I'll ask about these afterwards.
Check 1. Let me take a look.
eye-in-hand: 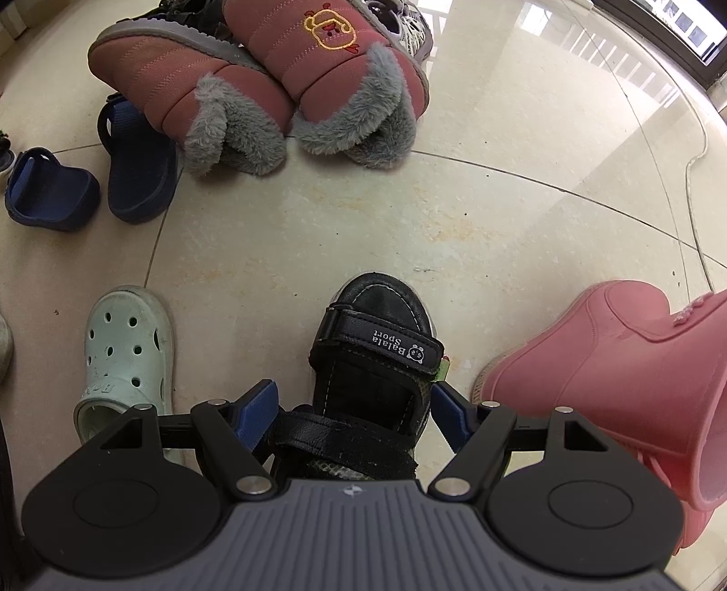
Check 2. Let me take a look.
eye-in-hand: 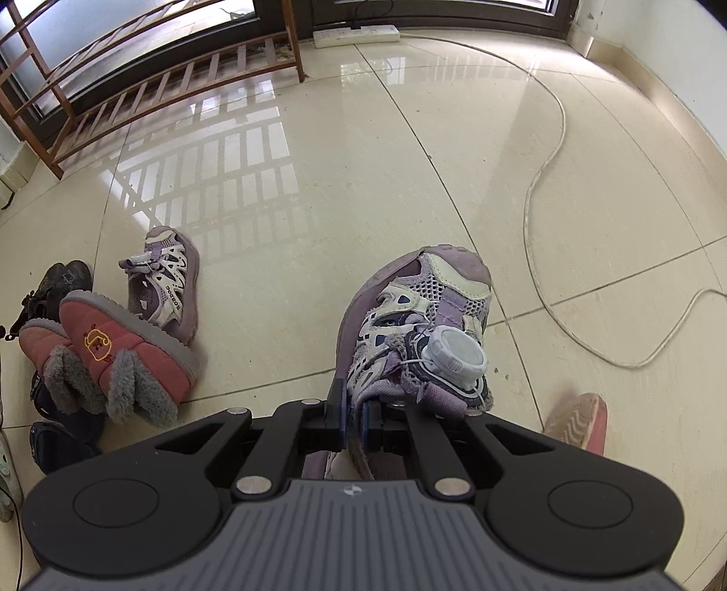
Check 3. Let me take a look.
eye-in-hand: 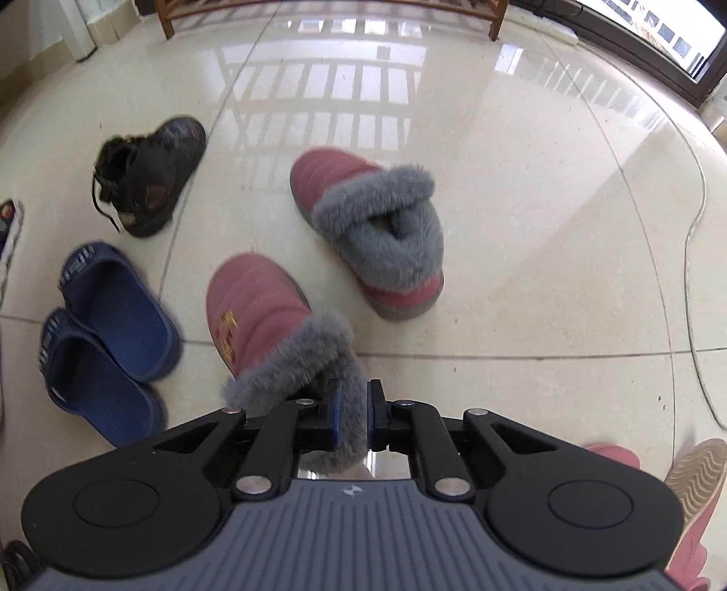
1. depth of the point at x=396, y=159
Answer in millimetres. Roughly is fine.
356
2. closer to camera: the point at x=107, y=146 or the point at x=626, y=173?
point at x=107, y=146
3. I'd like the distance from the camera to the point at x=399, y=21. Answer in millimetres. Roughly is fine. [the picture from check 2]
736
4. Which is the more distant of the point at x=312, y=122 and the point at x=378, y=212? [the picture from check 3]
point at x=312, y=122
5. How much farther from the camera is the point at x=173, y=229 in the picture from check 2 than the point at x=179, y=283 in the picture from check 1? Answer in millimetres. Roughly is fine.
202
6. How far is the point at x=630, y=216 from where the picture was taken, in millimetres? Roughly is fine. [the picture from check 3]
356
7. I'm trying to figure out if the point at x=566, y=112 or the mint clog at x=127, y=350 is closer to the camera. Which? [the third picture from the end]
mint clog at x=127, y=350
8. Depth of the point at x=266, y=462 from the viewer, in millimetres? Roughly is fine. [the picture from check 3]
64
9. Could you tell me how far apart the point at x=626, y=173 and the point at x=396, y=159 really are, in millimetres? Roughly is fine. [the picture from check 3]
406
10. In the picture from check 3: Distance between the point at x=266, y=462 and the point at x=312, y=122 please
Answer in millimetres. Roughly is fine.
401
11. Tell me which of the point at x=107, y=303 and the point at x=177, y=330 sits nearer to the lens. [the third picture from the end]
point at x=107, y=303
